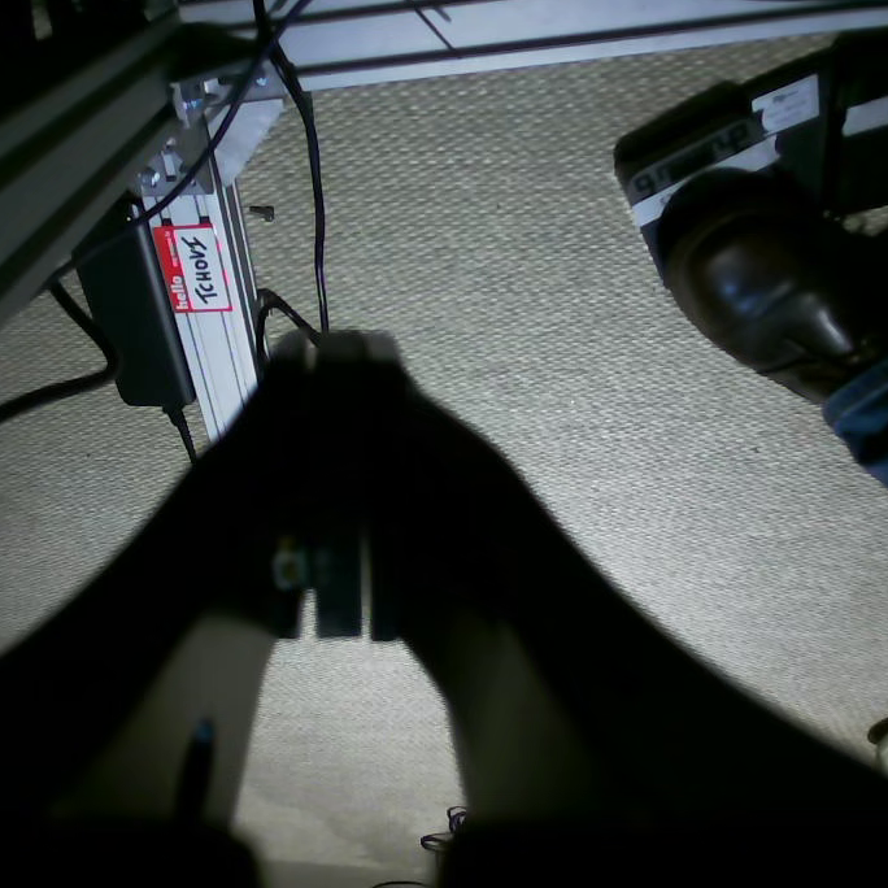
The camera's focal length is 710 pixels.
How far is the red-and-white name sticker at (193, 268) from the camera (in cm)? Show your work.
Actual span ≈ 6.6 cm
Endpoints: (185, 226), (202, 311)
Span in pixels = √((202 - 185)² + (311 - 226)²) = 87 px
Depth = focal length × actual span / span in pixels = 710 × 6.6 / 87 = 53.9 cm
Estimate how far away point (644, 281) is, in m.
0.592
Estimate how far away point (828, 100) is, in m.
0.478
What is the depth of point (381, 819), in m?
1.228
